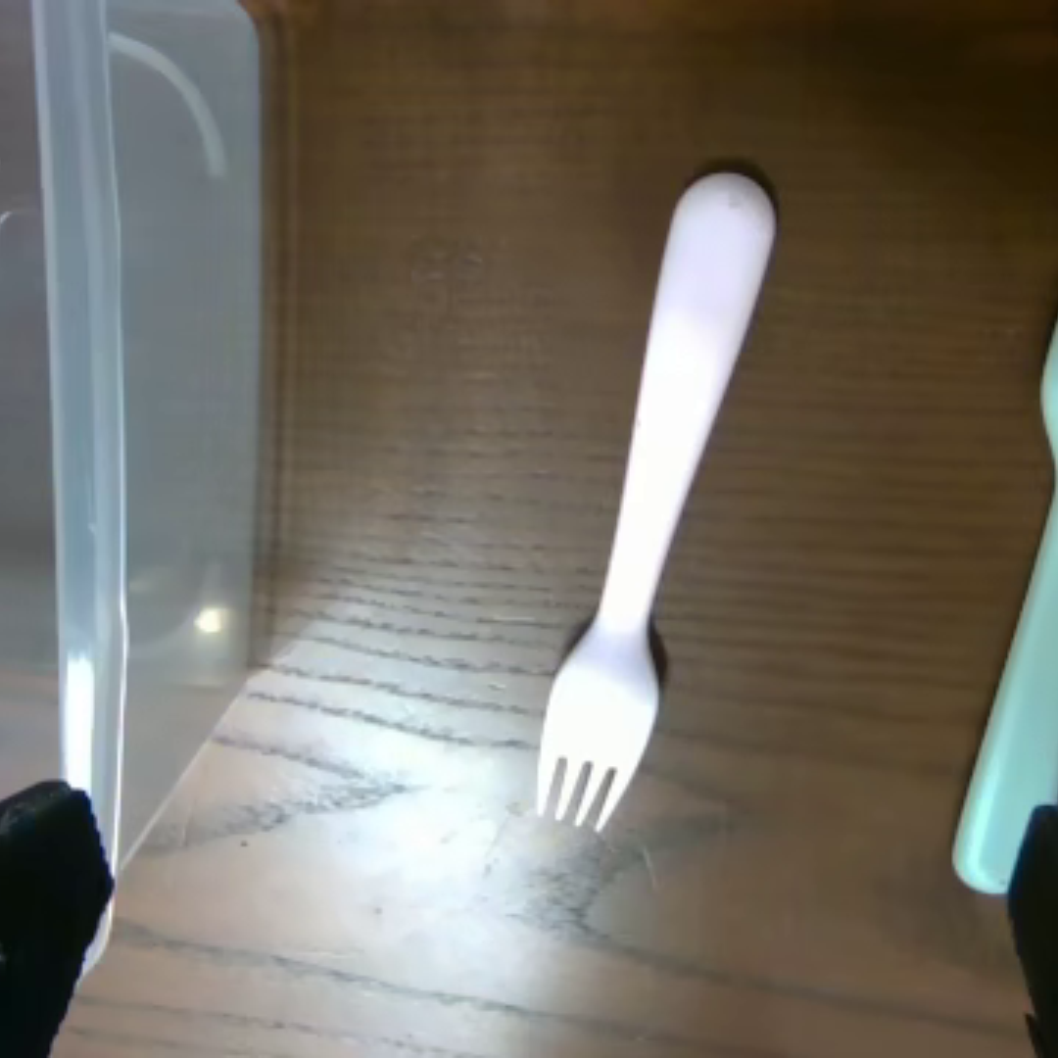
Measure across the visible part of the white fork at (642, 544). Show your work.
True size: about 15.8 cm
Opposite edges: (573, 824), (735, 174)
Size in the image = sqrt((735 - 573)^2 + (824 - 174)^2) = 670 px
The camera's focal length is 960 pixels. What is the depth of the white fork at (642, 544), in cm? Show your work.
Distance from the camera = focal length * true size / size in the image = 960 * 15.8 / 670 = 22.6 cm
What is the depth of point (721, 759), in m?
0.236
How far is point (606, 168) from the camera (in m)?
0.205
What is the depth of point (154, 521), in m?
0.230
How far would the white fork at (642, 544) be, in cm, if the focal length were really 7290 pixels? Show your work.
Distance from the camera = focal length * true size / size in the image = 7290 * 15.8 / 670 = 171.9 cm
